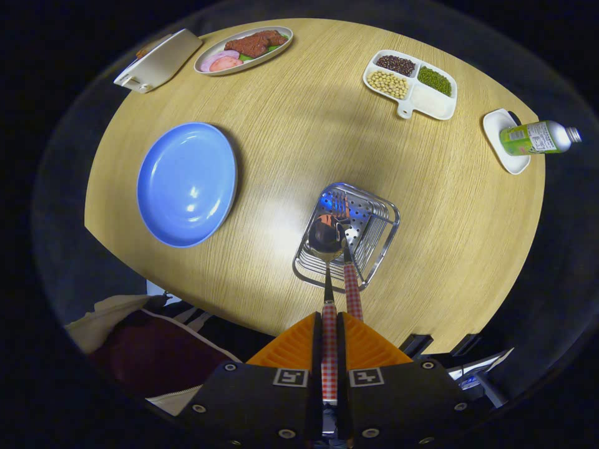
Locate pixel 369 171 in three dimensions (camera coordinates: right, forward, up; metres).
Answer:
(0.091, 0.251, 0.082)

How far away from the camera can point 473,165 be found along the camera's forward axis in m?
0.222

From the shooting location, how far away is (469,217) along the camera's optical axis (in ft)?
0.766

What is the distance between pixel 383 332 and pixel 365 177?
286 mm

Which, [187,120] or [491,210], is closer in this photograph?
[491,210]

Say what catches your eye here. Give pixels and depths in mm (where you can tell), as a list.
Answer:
- holder [380,231]
- spoon handle [329,349]: 98 mm

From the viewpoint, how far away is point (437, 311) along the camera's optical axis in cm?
25.9

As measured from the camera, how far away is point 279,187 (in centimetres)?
27.0

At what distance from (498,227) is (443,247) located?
5.18 inches

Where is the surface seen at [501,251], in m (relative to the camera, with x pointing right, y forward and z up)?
(0.355, 0.226, -0.052)

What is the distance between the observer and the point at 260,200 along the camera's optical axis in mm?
276

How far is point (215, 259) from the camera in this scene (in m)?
0.298

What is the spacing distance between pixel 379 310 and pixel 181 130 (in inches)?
17.74

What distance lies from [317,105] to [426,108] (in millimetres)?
161

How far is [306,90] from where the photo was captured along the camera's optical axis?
24.5 cm

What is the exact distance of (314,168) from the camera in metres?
0.261
